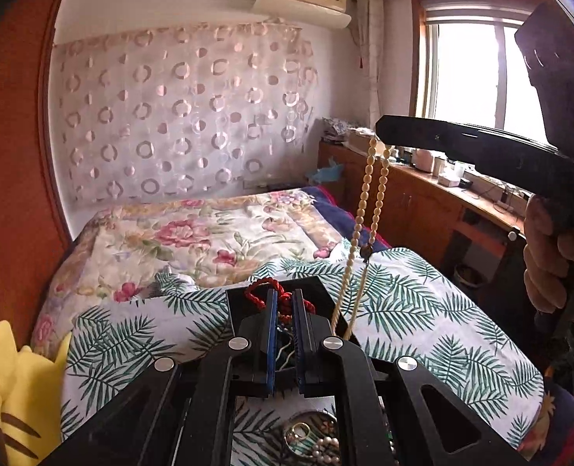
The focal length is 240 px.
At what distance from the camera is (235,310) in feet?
0.96

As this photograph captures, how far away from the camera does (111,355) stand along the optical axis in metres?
0.23

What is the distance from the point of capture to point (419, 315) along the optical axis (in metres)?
0.33

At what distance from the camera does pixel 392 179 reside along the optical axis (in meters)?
1.52

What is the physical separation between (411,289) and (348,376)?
39.0cm

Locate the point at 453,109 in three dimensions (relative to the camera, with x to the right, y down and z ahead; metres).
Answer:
(1.326, -0.987, 1.380)

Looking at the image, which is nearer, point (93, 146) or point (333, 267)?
point (333, 267)

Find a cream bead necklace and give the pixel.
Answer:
[367, 206]

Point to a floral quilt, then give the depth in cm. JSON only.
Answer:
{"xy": [207, 237], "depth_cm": 102.4}

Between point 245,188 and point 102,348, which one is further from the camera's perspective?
point 245,188

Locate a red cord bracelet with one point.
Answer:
[260, 289]

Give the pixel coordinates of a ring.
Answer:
(305,429)

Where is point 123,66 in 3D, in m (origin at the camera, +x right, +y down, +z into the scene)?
(-1.256, -1.301, 1.183)

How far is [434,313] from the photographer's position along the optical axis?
1.099ft

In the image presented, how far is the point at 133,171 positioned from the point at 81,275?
51.64 inches

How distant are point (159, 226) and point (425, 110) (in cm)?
214.6

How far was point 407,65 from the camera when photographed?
58.55 inches

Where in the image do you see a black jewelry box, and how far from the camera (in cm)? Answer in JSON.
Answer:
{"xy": [317, 287], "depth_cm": 31.9}

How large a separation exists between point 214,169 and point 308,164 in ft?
2.95

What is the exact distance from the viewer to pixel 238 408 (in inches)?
8.05

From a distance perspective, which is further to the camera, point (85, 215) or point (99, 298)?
point (85, 215)

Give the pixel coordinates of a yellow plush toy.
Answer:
[16, 385]

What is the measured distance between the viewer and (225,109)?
5.698ft
